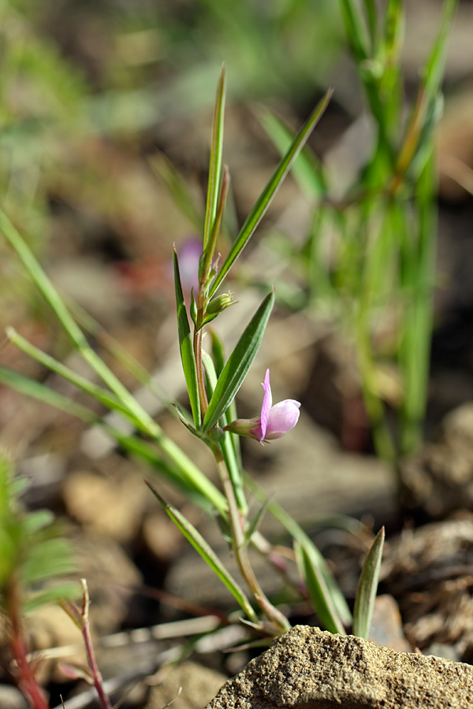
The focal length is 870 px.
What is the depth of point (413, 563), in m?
0.145
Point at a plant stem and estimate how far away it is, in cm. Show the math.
Pixel: (242, 550)
Endpoints: (212, 449), (278, 632)
Size in pixels = sqrt((278 - 212)**2 + (632 - 449)**2) = 195 px
Actual size ~ 2.7 cm
Depth = focal length * actual size / size in pixels = 870 * 2.7 / 195 = 12.0 cm
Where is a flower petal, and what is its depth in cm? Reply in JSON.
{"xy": [266, 405], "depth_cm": 10.5}
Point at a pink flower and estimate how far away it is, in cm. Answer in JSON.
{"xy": [268, 417], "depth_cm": 10.8}
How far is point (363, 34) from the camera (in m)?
0.161
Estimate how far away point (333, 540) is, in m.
0.173
